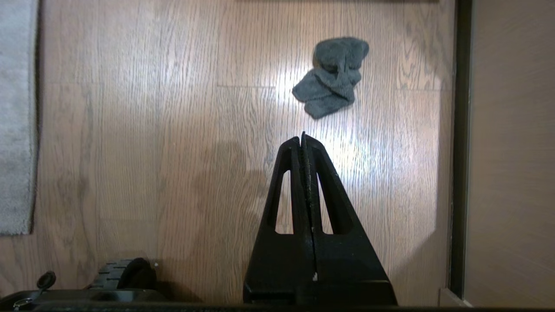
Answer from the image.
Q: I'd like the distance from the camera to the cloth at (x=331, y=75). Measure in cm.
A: 55.5
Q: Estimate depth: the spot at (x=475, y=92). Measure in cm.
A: 51.5
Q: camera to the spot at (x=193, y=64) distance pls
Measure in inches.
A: 23.7
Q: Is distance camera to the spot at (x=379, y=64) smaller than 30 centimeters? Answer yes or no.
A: no
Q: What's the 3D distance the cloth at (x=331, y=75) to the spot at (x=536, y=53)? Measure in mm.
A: 309
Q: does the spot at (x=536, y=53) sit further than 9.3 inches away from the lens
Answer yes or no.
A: yes
